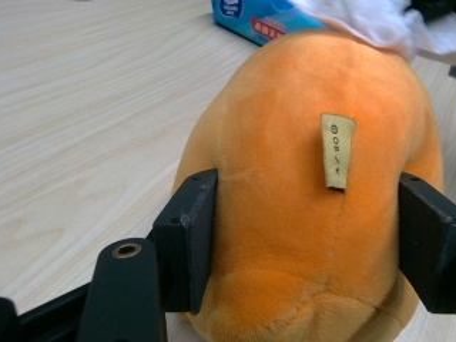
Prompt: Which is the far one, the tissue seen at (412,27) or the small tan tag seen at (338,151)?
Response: tissue

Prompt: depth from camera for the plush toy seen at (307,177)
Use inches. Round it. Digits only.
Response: 3

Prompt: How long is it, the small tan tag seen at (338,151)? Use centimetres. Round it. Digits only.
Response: 2

